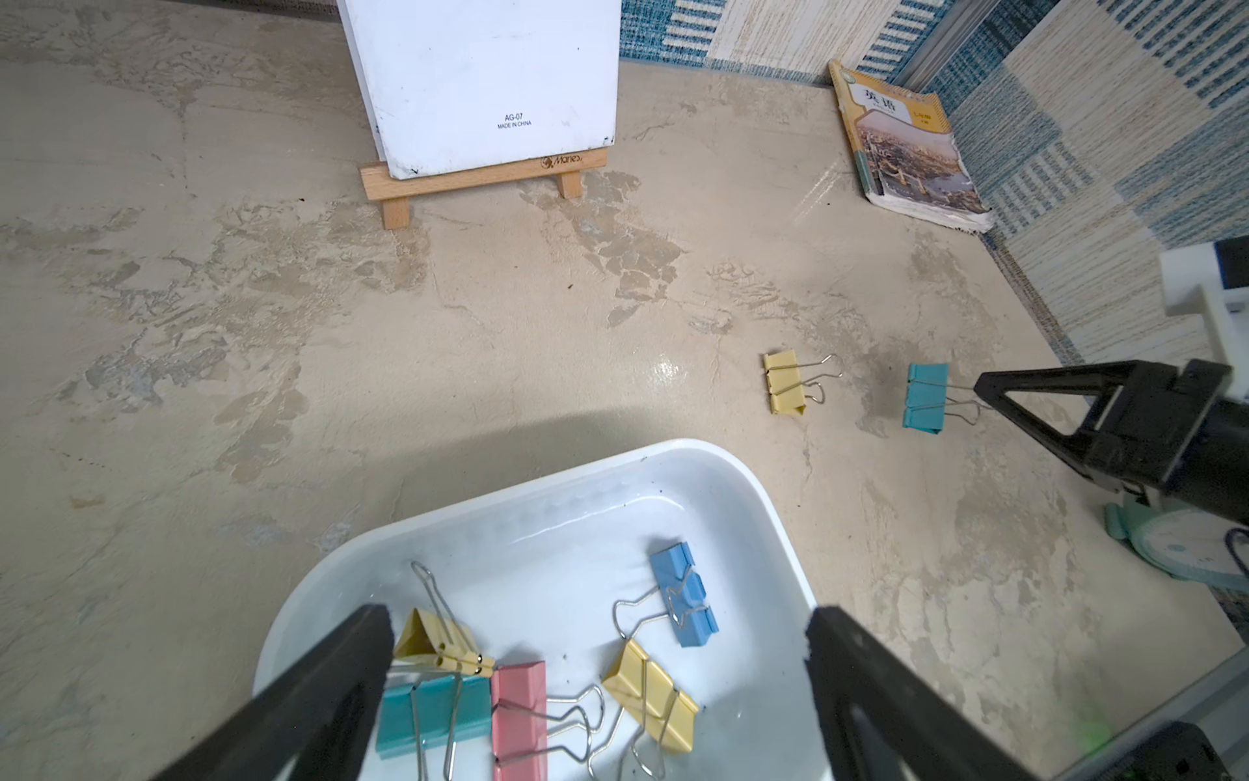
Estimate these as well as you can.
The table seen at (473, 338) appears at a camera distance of 32.3 cm.
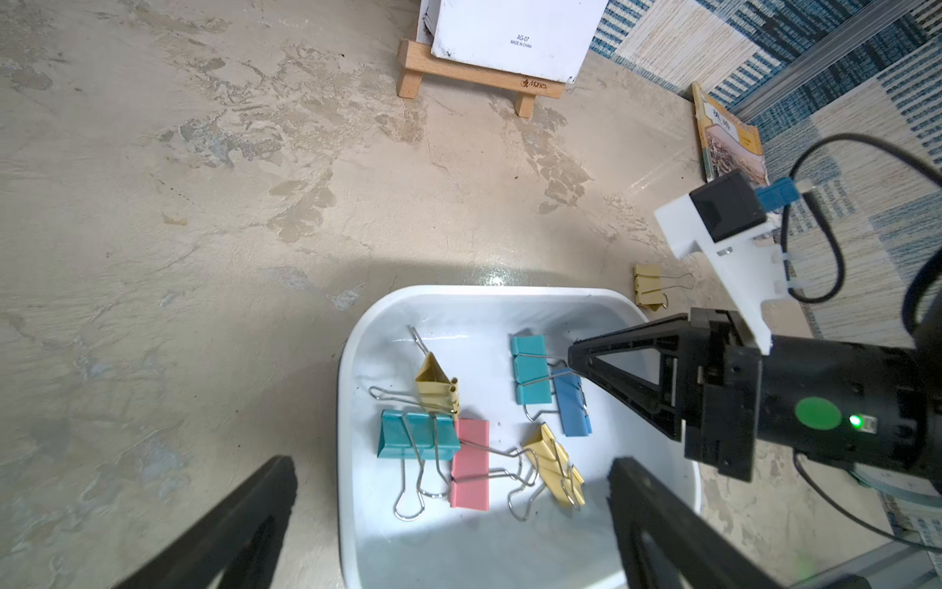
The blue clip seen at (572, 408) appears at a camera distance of 27.3 cm.
